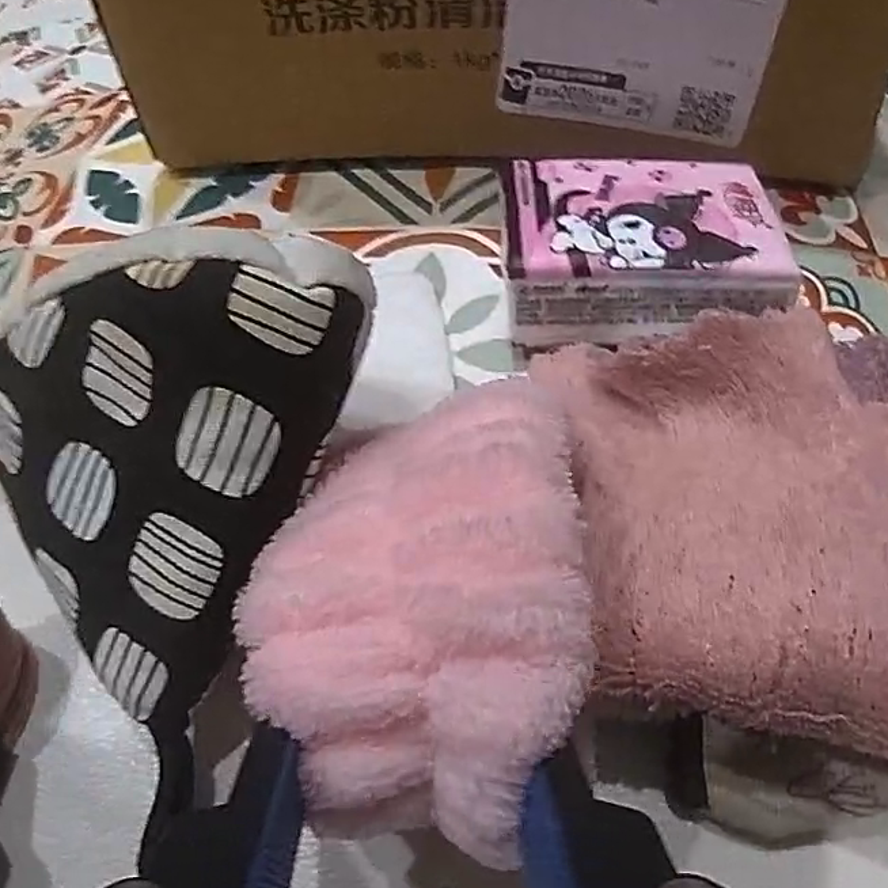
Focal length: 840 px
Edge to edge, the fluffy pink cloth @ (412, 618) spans 50 millimetres.
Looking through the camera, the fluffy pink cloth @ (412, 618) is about 113 millimetres away.
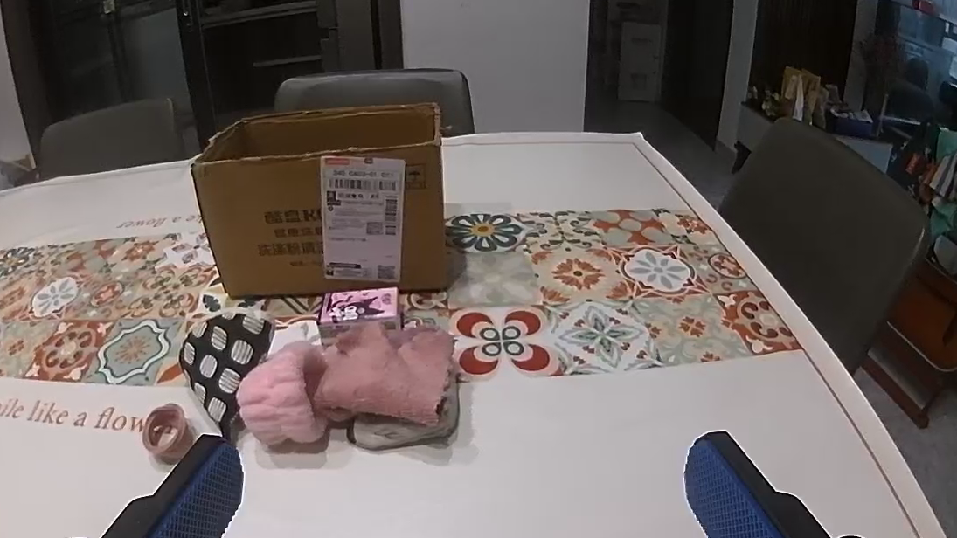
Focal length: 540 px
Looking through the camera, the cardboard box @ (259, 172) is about 441 millimetres away.
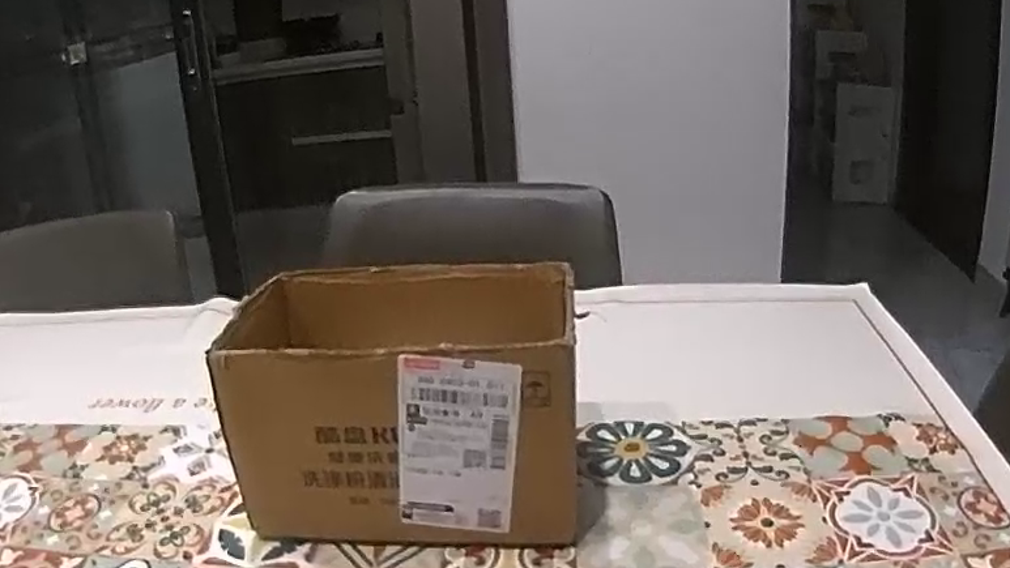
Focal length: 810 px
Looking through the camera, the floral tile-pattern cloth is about 501 millimetres away.
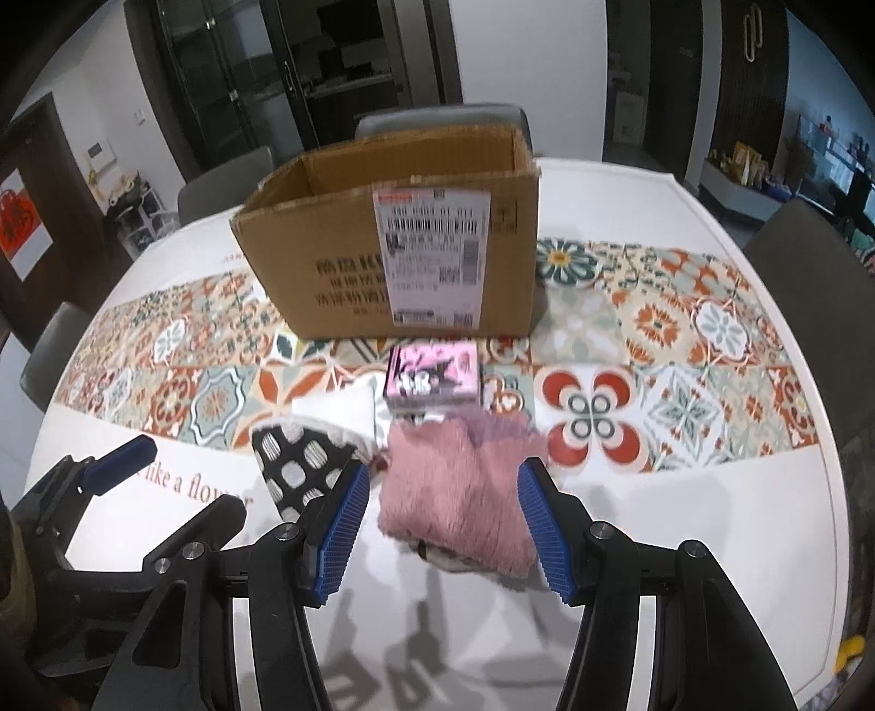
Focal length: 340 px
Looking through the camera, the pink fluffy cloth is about 180 millimetres away.
